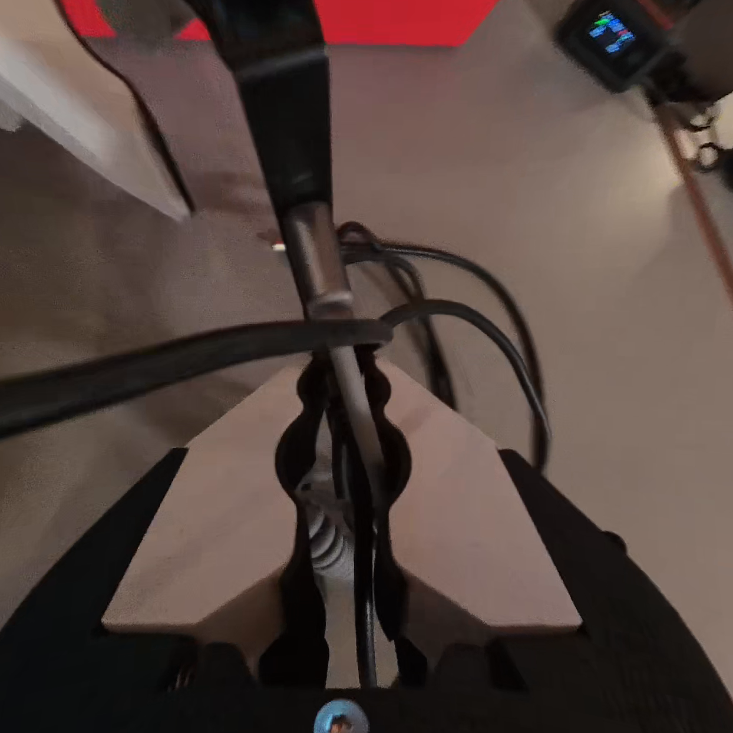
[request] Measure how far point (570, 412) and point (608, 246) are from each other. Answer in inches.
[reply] It's about 5.5 in.
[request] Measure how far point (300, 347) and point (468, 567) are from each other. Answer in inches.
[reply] It's about 1.8 in.
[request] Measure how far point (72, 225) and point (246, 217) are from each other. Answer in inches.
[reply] It's about 3.3 in.
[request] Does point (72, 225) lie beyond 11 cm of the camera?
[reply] yes
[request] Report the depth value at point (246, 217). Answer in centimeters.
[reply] Close to 26.0 cm.
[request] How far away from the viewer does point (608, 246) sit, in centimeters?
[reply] About 37.2 cm.
